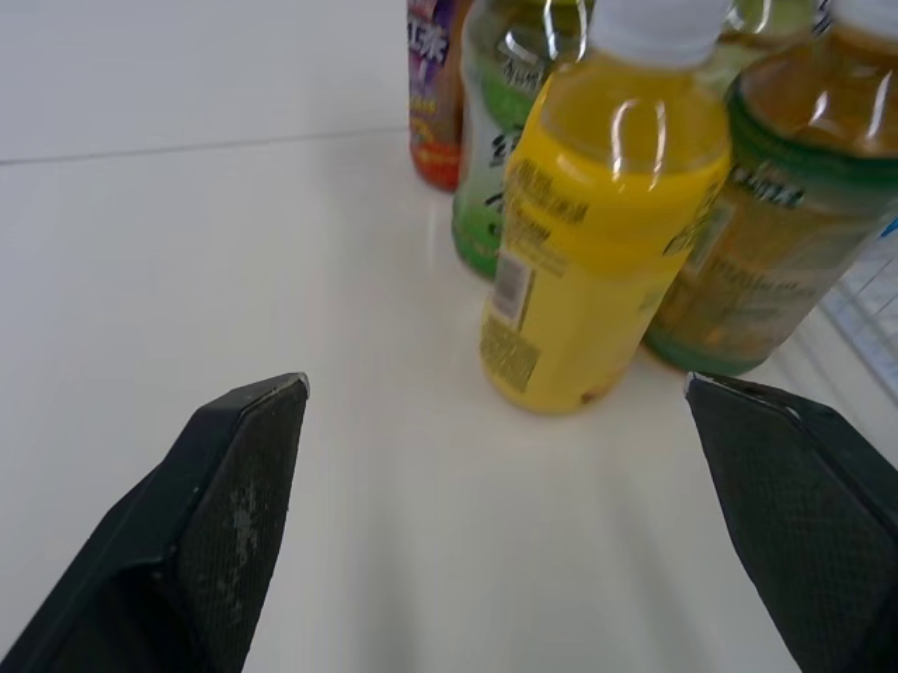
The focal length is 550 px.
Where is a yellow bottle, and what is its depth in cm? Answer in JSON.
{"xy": [619, 167], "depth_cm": 14.1}
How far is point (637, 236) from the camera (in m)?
0.149
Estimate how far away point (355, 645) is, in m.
0.169
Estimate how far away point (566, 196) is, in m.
0.147
